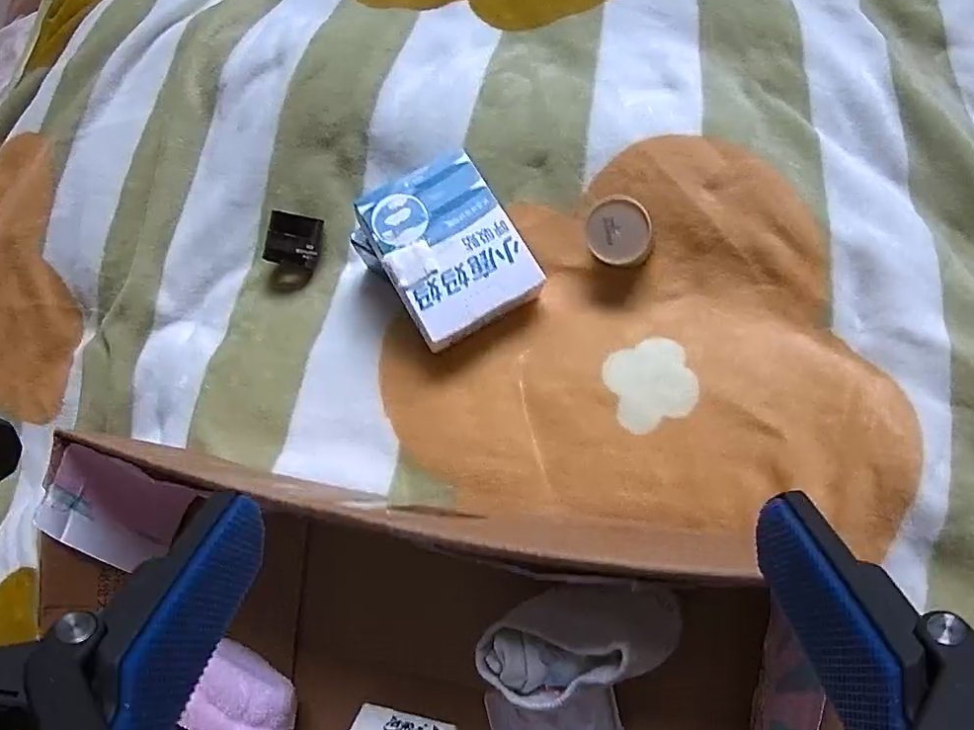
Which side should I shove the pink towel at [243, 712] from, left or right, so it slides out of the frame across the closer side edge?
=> right
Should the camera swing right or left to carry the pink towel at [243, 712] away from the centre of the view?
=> right
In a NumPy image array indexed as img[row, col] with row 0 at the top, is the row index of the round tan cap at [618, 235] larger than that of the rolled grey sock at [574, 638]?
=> no
